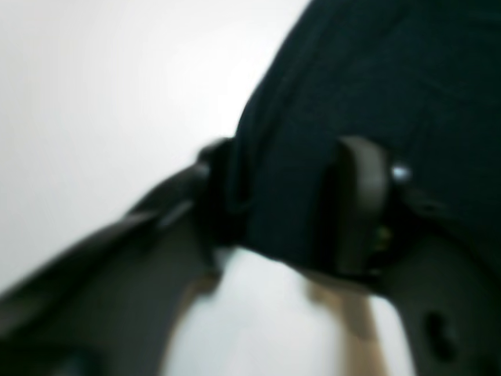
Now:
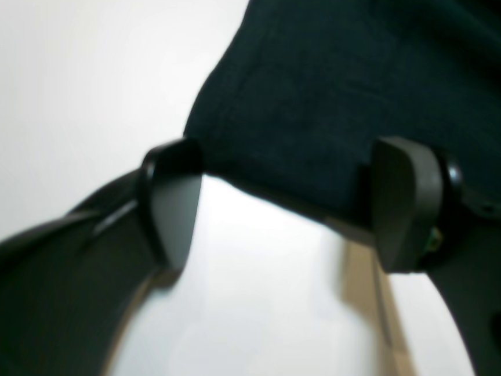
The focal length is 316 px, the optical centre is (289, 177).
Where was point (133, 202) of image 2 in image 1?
on the gripper
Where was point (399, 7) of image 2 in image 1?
out of view
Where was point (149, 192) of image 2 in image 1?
on the gripper
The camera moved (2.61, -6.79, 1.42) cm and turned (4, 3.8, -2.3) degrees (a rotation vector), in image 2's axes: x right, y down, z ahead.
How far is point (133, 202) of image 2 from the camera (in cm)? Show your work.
Same point in image 1: it moves with the camera, so can't triangulate
Depth ~ 7.9 cm
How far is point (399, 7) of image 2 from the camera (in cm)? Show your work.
Same point in image 1: out of view, so can't triangulate
Depth ~ 15.4 cm
